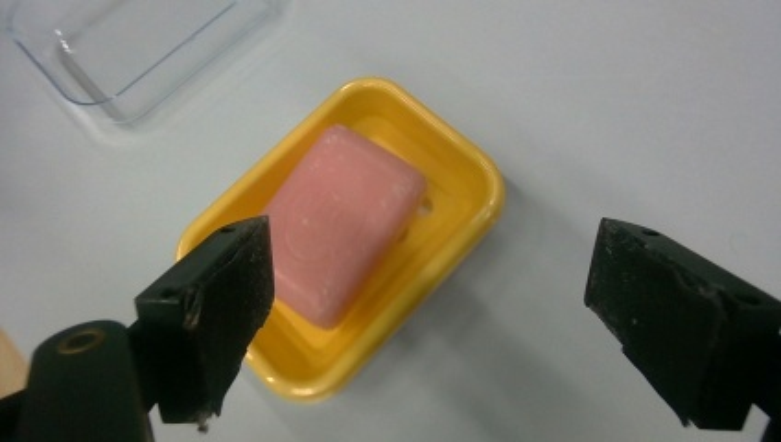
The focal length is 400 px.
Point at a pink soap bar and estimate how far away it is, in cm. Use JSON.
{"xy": [343, 207], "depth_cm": 16.5}
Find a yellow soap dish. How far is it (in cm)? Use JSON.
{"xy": [304, 358], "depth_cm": 17.1}
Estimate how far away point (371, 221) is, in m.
0.163
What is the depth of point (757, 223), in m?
0.195
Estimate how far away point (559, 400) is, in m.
0.177
